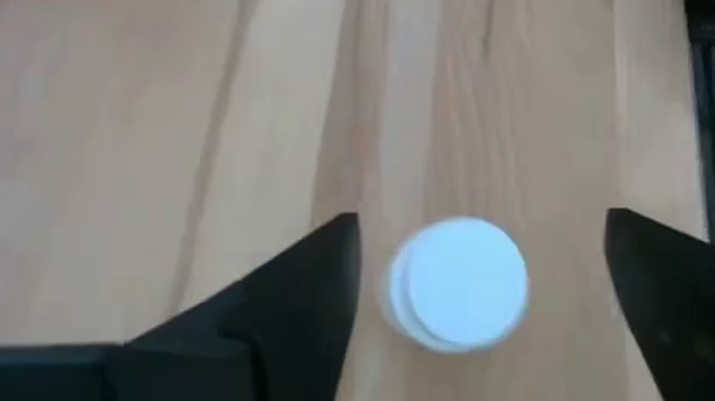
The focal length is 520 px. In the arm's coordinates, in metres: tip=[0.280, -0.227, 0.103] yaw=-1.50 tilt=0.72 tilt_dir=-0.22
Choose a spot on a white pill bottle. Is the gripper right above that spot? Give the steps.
White pill bottle: pixel (460, 286)
Spot straight below the gripper: (425, 252)
Offset right in the image ≈ 0.011 m
Offset up in the image ≈ -0.009 m
Image right, in the arm's axes = (cos(yaw), sin(yaw)) = (cos(-1.50), sin(-1.50)) = (0.071, -0.997)
Image up, in the arm's axes = (-sin(yaw), cos(yaw)) = (0.997, 0.071)
Move = offset right × image right + offset up × image up = 0.011 × (0.071, -0.997) + (-0.009) × (0.997, 0.071) = (-0.008, -0.012) m
Target = tip + move = (0.280, -0.227) + (-0.008, -0.012) = (0.272, -0.239) m
Length of the move = √((-0.008)² + (-0.012)²) = 0.014 m
Lined up (within 0.02 m)? 0.014 < 0.02, so yes
